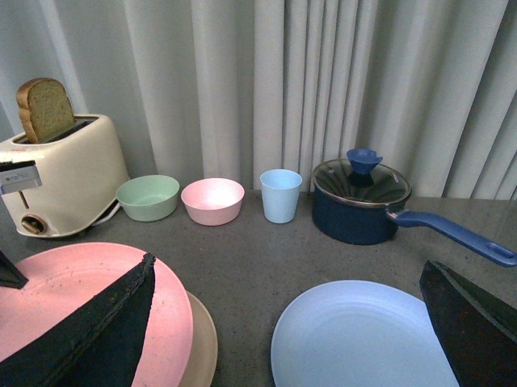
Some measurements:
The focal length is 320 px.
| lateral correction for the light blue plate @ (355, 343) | right |
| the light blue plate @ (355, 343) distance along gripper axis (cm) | 16 |
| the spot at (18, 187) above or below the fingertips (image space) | above |
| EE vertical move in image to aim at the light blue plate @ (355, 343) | down |
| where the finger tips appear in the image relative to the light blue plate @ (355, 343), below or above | above |
